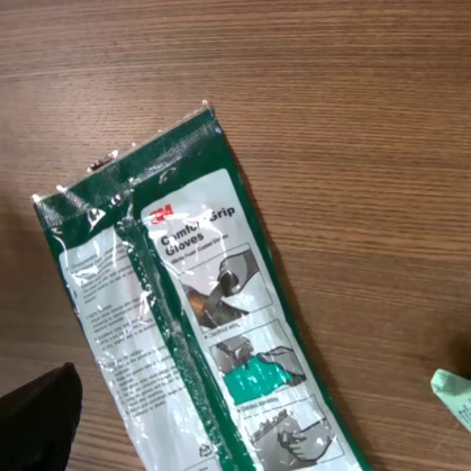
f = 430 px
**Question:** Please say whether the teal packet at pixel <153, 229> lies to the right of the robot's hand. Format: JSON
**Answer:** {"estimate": false}

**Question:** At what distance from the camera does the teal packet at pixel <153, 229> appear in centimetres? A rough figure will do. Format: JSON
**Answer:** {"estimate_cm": 27}

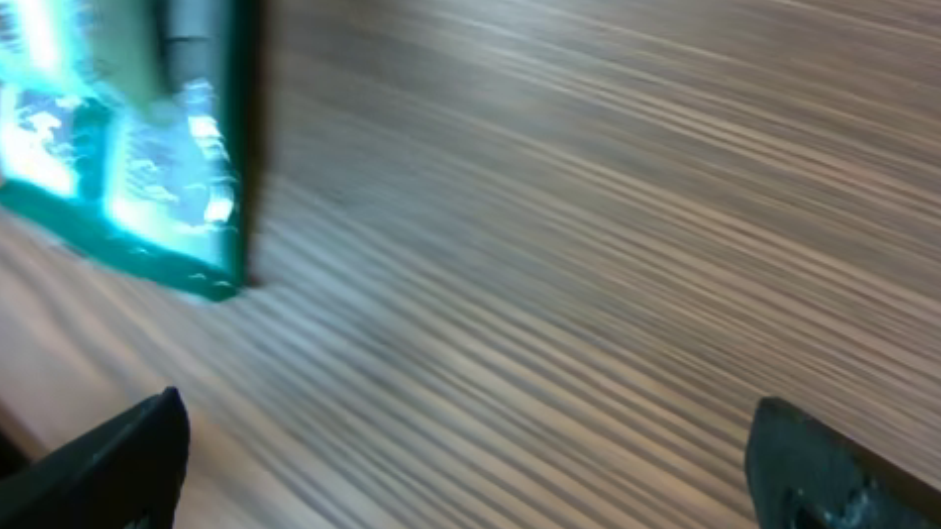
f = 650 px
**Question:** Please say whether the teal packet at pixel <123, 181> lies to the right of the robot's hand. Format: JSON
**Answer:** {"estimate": false}

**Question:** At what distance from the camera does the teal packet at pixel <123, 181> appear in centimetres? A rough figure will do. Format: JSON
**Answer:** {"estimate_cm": 25}

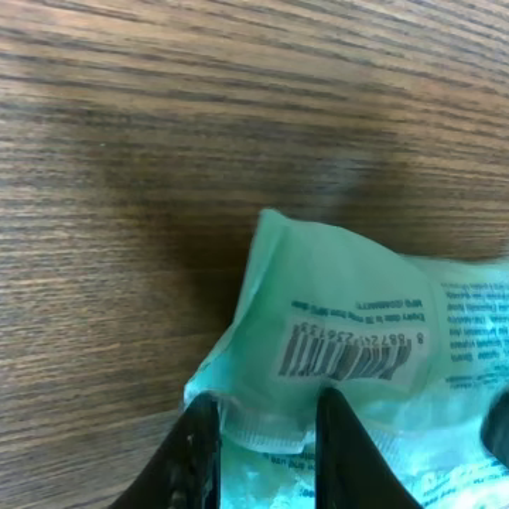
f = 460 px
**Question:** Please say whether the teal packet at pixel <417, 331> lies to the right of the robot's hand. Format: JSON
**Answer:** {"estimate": true}

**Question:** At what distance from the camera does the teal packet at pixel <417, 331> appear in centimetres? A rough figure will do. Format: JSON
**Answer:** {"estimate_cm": 10}

